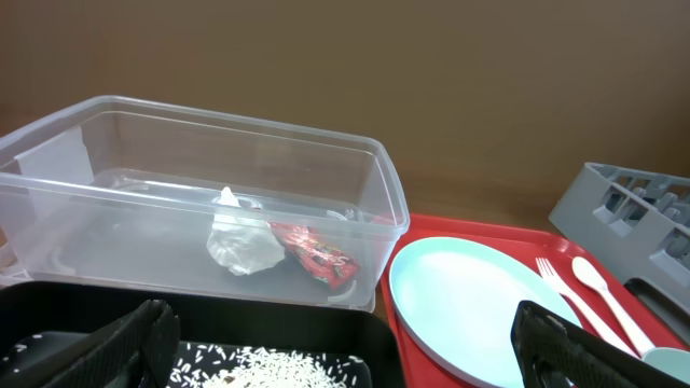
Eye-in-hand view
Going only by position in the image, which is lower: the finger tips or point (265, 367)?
Point (265, 367).
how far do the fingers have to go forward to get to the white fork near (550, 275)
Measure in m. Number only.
0.260
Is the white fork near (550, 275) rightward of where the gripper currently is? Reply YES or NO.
YES.
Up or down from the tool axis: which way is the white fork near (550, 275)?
down
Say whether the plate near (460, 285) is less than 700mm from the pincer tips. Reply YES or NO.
YES.
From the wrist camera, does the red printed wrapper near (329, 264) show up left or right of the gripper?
left
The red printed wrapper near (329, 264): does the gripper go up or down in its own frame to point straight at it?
down
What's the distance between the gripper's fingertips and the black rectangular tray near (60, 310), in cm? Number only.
25.2
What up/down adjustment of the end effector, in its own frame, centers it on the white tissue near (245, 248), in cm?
8.3 down
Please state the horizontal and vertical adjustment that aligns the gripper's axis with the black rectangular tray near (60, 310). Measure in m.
0.199 to the left, 0.107 down
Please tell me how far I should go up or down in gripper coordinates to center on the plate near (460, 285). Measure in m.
0.178 down
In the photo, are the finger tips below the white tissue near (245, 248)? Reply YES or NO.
YES.
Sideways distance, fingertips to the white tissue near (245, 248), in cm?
7.7 to the left
